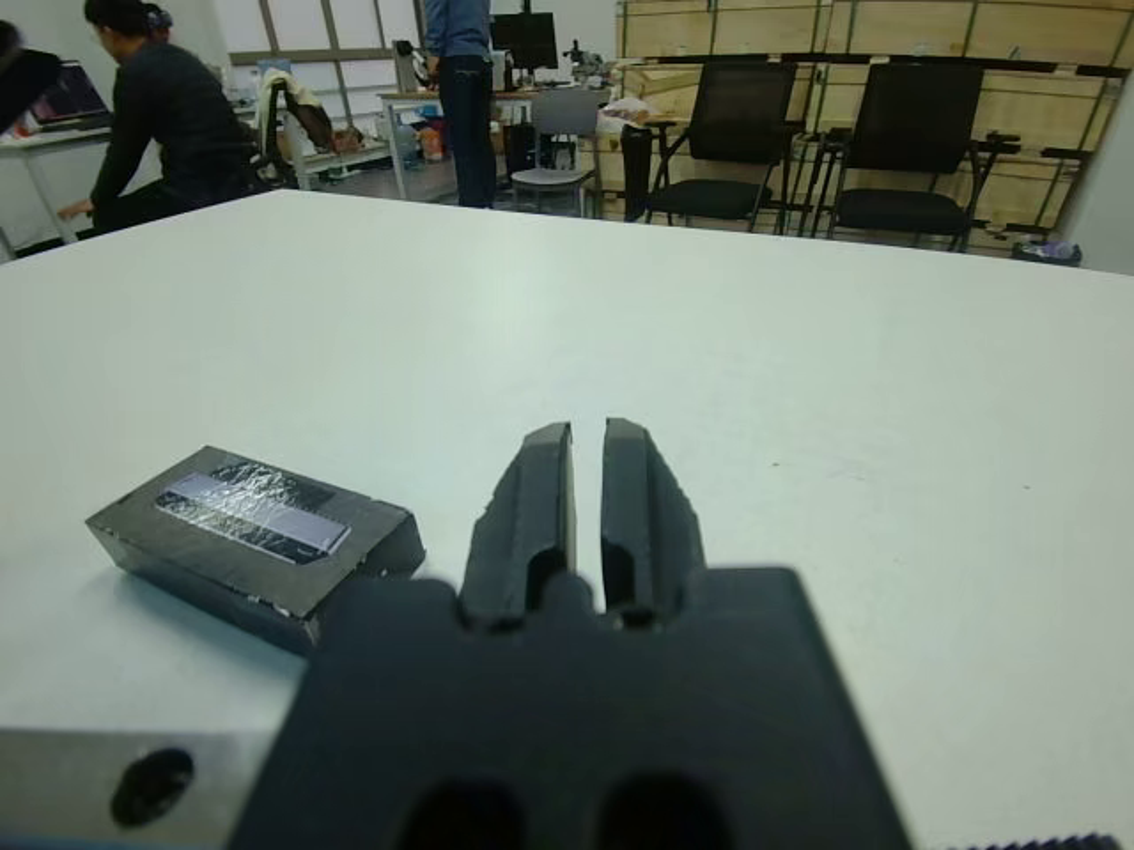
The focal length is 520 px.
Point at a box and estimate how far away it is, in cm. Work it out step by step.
Pixel: (245, 539)
Endpoints: (229, 621), (277, 470)
Apparent span = √((277 - 229)² + (621 - 470)²) = 158 px
Actual span ≈ 6.3 cm
Distance from the camera = focal length × actual span / apparent span = 520 × 6.3 / 158 = 20.7 cm
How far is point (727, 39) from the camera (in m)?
2.566
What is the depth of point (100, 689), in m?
0.169
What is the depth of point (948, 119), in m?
1.991
